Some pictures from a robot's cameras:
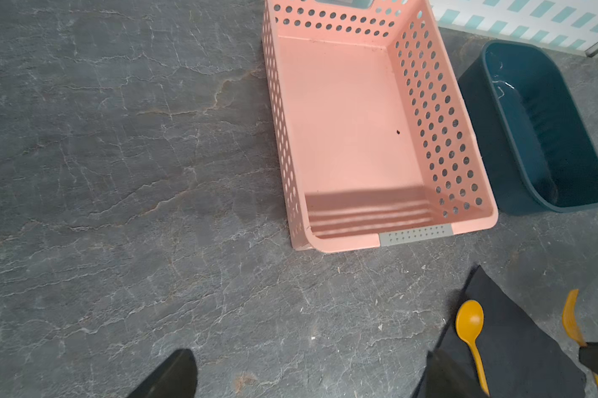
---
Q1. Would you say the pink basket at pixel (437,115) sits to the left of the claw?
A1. No.

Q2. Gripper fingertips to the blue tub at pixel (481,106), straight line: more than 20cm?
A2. Yes.

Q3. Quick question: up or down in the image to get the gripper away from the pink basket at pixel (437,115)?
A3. down

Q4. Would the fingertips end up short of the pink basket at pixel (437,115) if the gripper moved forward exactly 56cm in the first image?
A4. No.

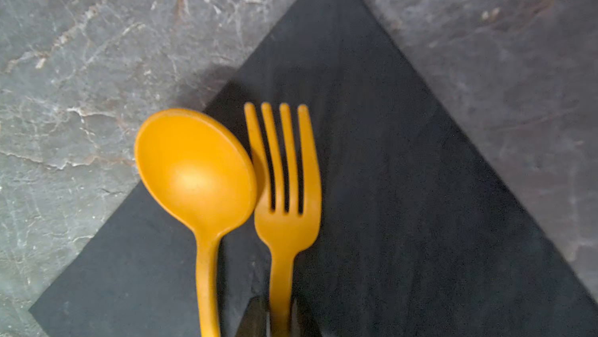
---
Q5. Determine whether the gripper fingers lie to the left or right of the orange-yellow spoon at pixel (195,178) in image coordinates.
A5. right

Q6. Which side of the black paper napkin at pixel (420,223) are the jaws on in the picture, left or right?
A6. left

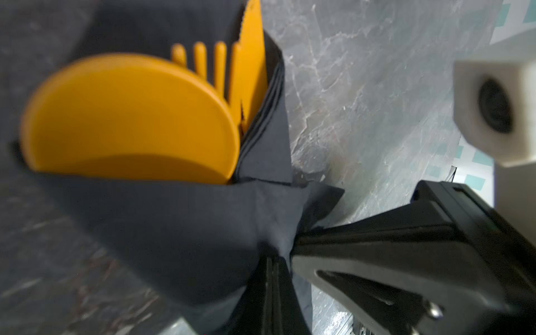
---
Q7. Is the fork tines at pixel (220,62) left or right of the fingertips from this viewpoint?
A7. left

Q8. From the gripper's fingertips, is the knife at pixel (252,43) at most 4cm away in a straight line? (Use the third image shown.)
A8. No.

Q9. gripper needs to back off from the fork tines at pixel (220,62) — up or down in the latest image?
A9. down

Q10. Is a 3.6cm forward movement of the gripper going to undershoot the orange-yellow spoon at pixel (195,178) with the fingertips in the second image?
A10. No.

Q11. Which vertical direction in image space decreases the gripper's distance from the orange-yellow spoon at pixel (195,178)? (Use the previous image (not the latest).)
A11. up

